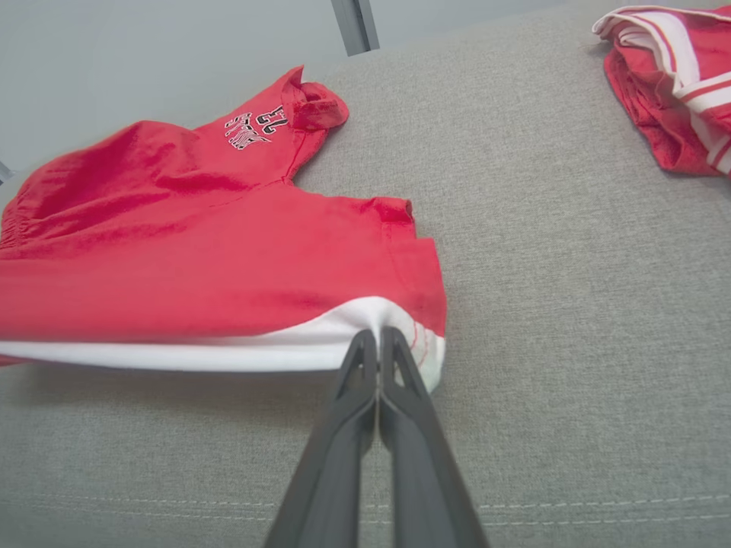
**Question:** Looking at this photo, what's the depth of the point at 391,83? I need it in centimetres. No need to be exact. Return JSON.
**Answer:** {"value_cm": 35}

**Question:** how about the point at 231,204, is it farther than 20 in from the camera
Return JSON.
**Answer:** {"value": false}

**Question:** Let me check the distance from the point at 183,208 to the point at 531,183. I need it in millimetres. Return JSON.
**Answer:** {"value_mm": 237}

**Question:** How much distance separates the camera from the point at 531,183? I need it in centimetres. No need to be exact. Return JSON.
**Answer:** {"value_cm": 22}

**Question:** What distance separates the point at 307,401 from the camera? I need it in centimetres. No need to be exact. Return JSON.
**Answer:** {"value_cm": 18}

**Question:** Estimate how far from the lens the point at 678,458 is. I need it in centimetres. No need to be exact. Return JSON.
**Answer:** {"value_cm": 13}

